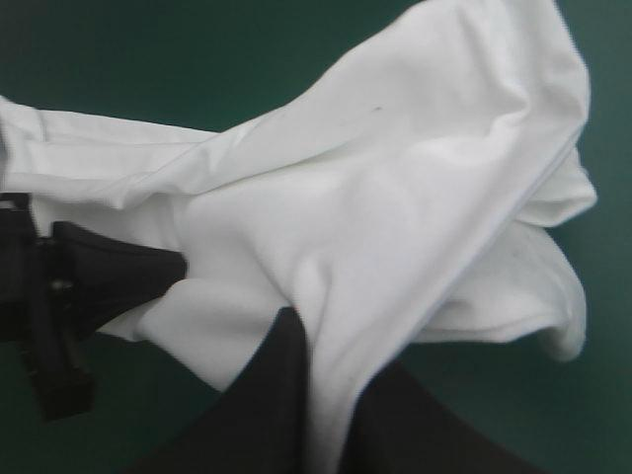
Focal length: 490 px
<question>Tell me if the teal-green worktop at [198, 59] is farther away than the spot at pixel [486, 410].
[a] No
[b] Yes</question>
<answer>[b] Yes</answer>
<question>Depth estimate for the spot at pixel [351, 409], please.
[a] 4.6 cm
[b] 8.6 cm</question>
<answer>[b] 8.6 cm</answer>
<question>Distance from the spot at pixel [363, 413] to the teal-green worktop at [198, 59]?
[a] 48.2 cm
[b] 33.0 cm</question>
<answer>[b] 33.0 cm</answer>
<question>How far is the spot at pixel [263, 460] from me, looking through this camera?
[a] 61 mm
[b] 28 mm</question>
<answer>[a] 61 mm</answer>
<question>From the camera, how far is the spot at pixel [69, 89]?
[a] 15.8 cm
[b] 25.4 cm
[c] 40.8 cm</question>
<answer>[c] 40.8 cm</answer>
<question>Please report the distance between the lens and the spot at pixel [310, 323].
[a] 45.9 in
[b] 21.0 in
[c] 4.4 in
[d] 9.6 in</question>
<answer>[c] 4.4 in</answer>
